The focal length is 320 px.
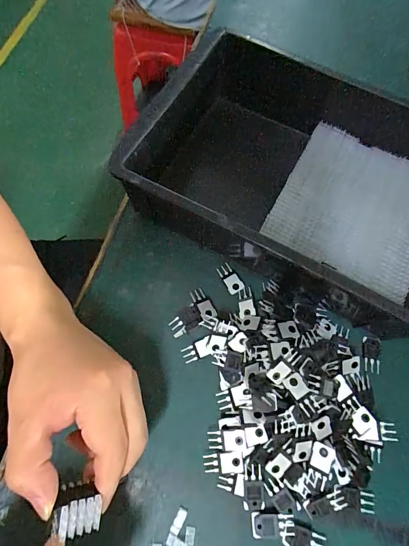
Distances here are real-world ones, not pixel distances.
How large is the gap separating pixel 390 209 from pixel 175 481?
1.014ft

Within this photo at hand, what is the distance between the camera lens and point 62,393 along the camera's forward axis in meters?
0.213

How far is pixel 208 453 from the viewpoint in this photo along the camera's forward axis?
0.269m

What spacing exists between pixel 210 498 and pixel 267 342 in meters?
0.127

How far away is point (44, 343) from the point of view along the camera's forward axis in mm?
237

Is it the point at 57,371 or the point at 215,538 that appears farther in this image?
the point at 215,538

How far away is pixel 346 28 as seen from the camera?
2.000 feet

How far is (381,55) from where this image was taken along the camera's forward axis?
636mm

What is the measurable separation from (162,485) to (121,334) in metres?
0.123

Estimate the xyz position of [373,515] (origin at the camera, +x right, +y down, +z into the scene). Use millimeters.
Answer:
(131, 186, 261)

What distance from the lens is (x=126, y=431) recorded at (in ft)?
0.729

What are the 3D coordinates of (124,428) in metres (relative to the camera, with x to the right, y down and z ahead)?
(-0.053, 0.102, 0.221)

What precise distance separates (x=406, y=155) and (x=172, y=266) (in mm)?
270

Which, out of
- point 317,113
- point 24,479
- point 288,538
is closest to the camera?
point 24,479

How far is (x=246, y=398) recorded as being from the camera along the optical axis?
27.2 cm

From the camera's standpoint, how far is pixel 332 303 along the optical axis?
305mm

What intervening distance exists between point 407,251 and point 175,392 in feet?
0.811

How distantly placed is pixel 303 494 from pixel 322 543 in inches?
1.40

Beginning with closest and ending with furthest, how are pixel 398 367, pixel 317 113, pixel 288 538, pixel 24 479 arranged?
pixel 24 479
pixel 288 538
pixel 398 367
pixel 317 113

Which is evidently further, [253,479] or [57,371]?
[253,479]

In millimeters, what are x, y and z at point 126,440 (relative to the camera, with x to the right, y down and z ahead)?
(-51, 110, 222)

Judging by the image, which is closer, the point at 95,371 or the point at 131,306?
the point at 95,371

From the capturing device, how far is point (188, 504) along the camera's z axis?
0.860 feet
